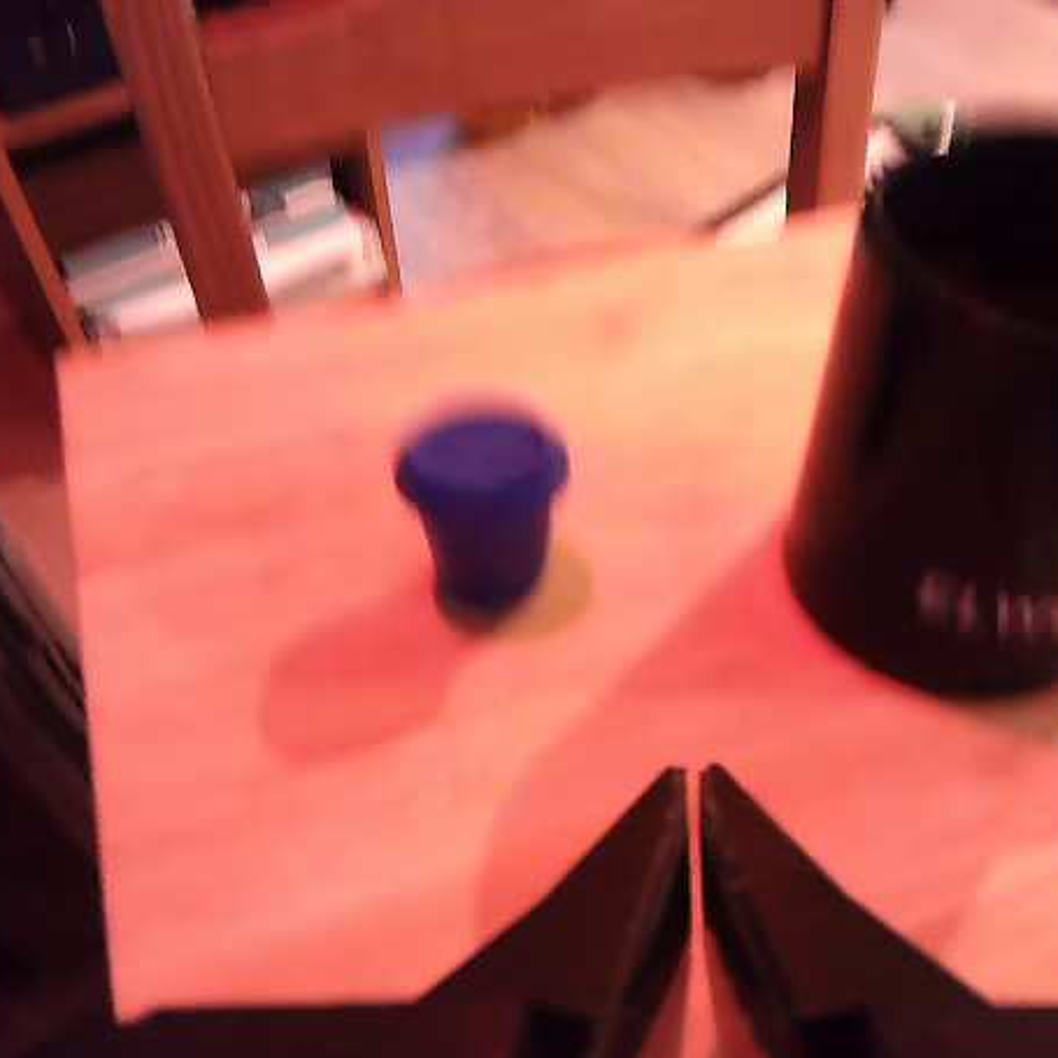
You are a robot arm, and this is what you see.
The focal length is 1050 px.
Please work out how wide the dark blue capsule is. (Unit: cm) Answer: 3.1 centimetres
From this vantage point, how far off is the dark blue capsule (cm)? Answer: 21.0 centimetres
